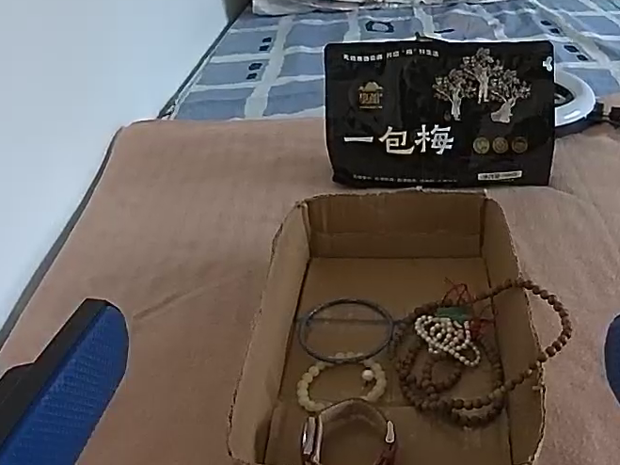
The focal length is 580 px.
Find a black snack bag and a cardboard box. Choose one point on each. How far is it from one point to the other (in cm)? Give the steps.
Black snack bag: at (418, 112), depth ≈ 59.4 cm
Cardboard box: at (392, 248), depth ≈ 50.1 cm
Offset across the image ≈ 12.6 cm
Depth offset = 59.4 − 50.1 = 9.3 cm
Total distance = √(offset across the image² + depth offset²) = √(12.6² + 9.3²) = 15.7 cm
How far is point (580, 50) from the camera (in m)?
1.014
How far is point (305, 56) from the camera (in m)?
1.060
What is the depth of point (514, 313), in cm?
38.1
